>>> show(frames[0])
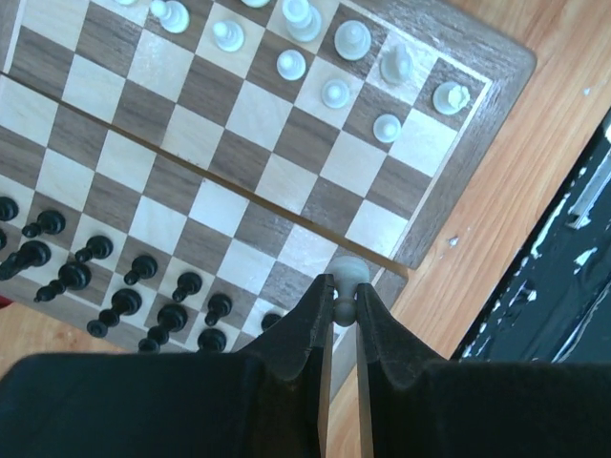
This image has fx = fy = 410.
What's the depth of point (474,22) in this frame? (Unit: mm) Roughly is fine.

215 mm

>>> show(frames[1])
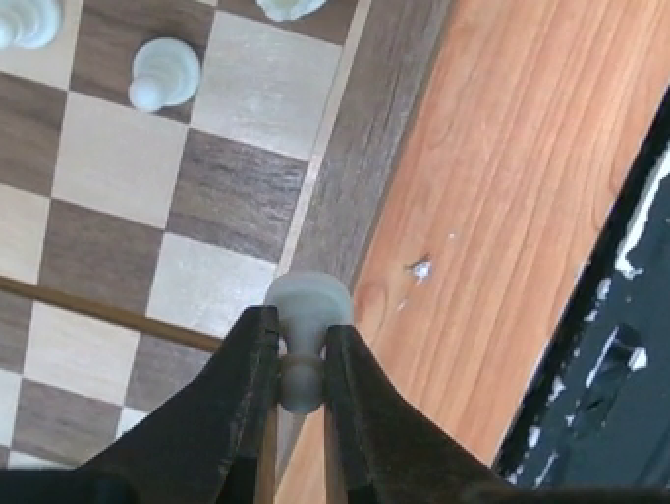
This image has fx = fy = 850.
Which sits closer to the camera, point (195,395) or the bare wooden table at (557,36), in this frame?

point (195,395)

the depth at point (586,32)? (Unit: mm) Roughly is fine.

217 mm

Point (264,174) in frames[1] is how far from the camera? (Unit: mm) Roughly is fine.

212 mm

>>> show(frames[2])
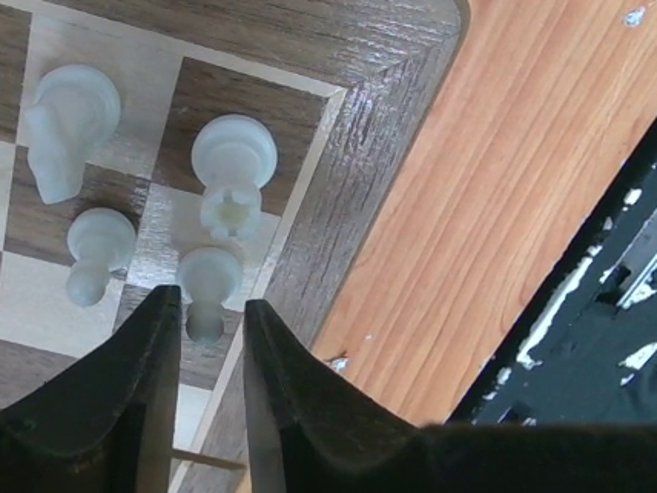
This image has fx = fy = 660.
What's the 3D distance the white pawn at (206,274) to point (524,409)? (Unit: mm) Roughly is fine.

136 mm

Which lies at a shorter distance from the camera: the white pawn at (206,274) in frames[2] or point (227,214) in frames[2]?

point (227,214) in frames[2]

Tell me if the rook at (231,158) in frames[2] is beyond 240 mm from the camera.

nope

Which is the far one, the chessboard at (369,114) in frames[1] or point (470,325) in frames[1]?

point (470,325) in frames[1]

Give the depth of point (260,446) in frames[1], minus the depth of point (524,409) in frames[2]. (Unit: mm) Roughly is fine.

-149 mm

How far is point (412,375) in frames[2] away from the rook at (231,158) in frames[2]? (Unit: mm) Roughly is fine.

119 mm

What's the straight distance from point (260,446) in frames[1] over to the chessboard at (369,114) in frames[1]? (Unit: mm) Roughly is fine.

126 mm

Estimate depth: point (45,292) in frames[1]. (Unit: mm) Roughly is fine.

234 mm

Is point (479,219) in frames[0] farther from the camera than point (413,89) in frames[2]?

yep

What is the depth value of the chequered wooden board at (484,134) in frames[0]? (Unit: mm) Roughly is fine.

231 mm

